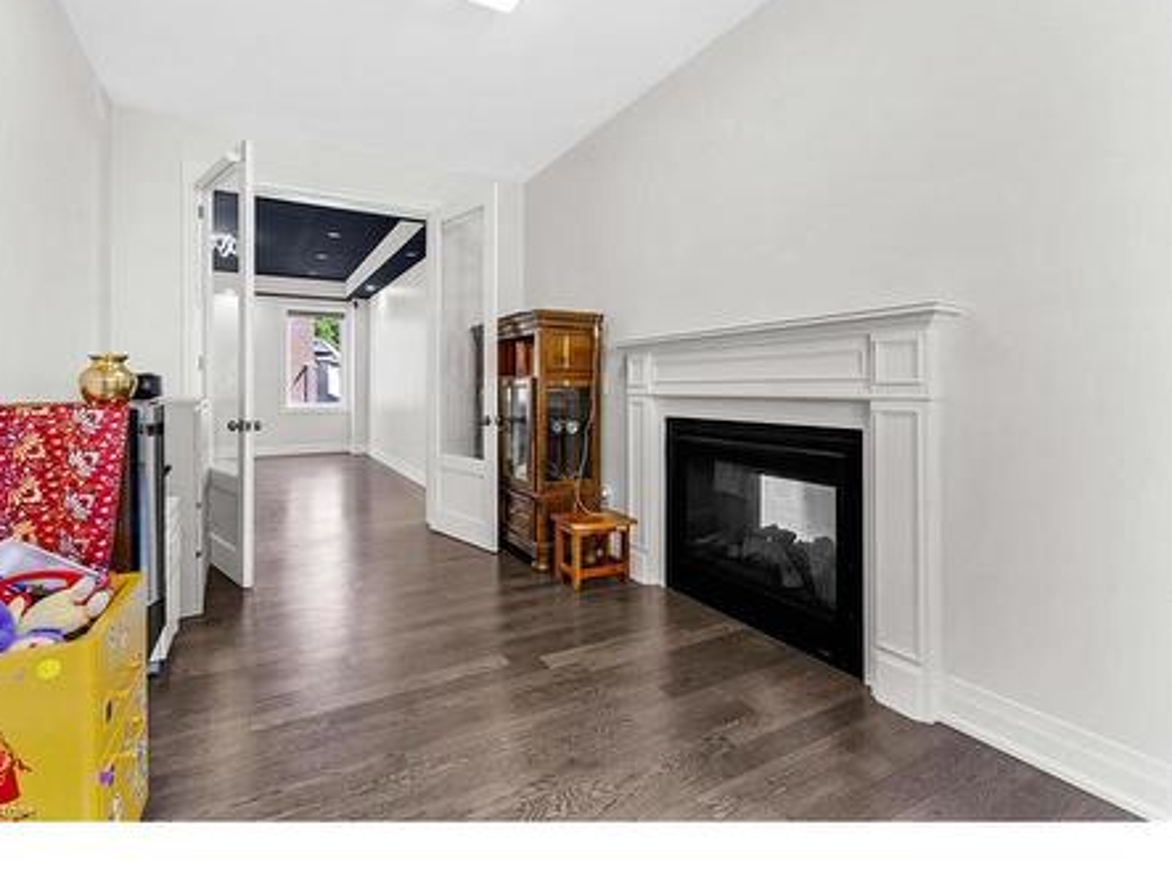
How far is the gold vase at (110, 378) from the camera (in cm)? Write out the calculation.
Edges: (78, 378), (136, 378)
Actual size ≈ 18.5 cm
Size in pixels = 136 − 78 = 58 px
Focal length ≈ 560 px
Depth = focal length × actual size ÷ size in pixels = 560 × 18.5 ÷ 58 = 178.6 cm
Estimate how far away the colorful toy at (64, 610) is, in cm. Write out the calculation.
Edges: (19, 630), (109, 586)
Actual size ≈ 19.0 cm
Size in pixels = √((109 − 19)² + (630 − 586)²) = 100 px
Depth = focal length × actual size ÷ size in pixels = 560 × 19.0 ÷ 100 = 106.4 cm
